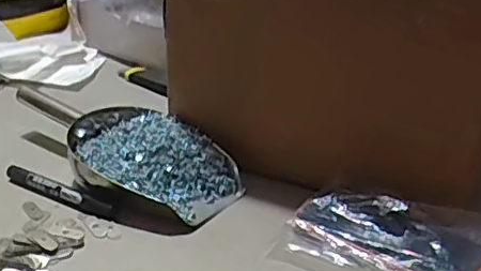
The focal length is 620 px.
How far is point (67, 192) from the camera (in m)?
0.592
